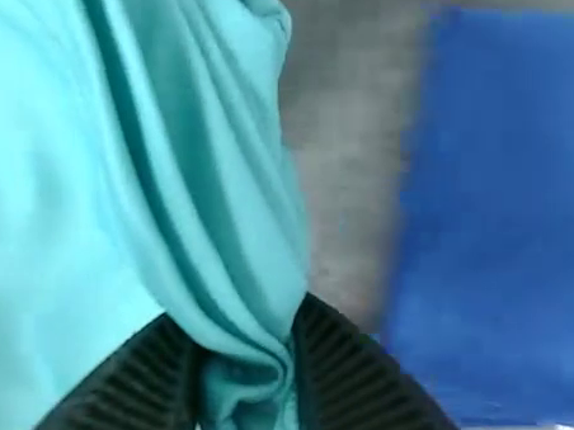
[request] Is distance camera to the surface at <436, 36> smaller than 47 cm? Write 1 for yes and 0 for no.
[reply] 1
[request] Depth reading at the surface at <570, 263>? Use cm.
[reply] That's 23.4 cm.
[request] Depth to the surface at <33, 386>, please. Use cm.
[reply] It's about 23.1 cm away.
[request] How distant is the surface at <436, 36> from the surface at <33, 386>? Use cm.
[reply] Around 20.6 cm.
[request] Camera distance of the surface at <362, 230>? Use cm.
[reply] I'd estimate 23.8 cm.
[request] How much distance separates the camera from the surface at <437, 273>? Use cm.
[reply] Depth: 24.0 cm.
